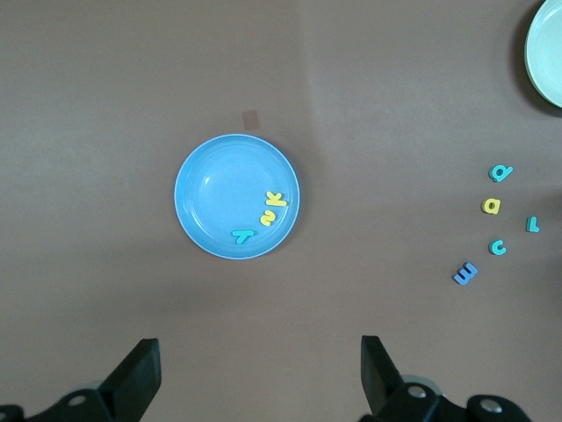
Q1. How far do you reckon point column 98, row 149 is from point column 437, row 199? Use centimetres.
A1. ~56.2 centimeters.

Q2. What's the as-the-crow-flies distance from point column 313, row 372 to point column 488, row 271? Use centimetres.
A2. ~35.0 centimeters.

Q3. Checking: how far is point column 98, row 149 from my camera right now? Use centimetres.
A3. ~55.0 centimeters.

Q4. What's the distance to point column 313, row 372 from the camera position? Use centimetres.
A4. ~59.8 centimeters.

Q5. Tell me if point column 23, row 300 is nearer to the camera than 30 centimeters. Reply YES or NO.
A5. NO.

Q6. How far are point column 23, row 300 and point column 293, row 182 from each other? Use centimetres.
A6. ~50.7 centimeters.

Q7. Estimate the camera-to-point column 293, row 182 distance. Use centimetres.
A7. ~53.9 centimeters.

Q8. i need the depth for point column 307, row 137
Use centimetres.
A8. ~54.8 centimeters.

